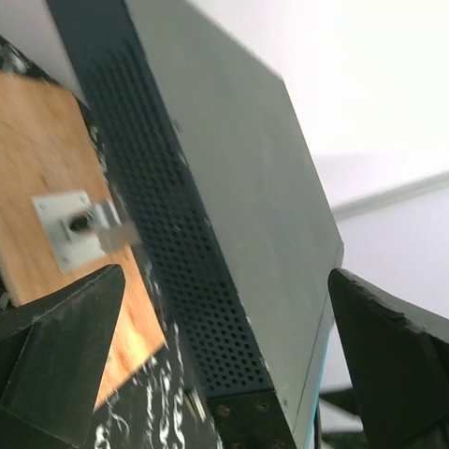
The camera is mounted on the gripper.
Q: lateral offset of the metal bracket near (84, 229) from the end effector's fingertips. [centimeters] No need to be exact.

About 19 centimeters to the left.

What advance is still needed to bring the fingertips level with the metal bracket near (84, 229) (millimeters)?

Around 217 millimeters to go.

